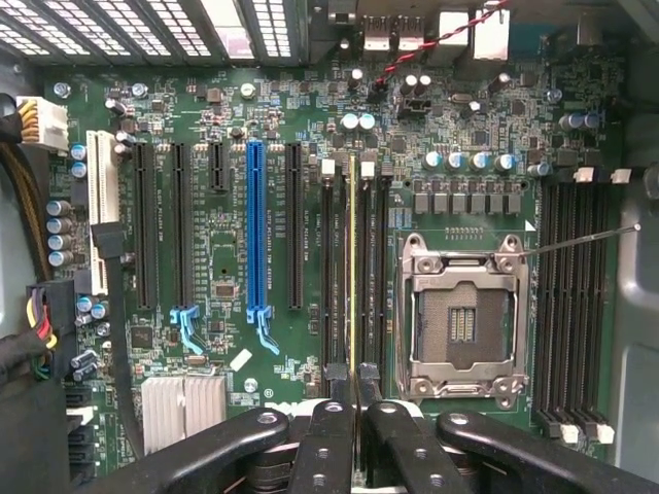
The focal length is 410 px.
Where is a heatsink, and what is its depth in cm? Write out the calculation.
Pixel: (181, 406)
Edge pixels: (143, 415), (225, 411)
Apparent span = √((225 − 143)² + (415 − 411)²) = 82 px
Actual span ≈ 4.5 cm
Distance from the camera = focal length × actual span ÷ apparent span = 410 × 4.5 ÷ 82 = 22.5 cm
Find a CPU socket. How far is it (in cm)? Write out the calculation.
Pixel: (460, 301)
Edge pixels: (461, 397), (464, 252)
Apparent span = √((464 − 461)² + (397 − 252)²) = 145 px
Actual span ≈ 8.4 cm
Distance from the camera = focal length × actual span ÷ apparent span = 410 × 8.4 ÷ 145 = 23.8 cm
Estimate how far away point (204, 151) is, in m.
0.225
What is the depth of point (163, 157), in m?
0.224
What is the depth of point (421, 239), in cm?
23.0
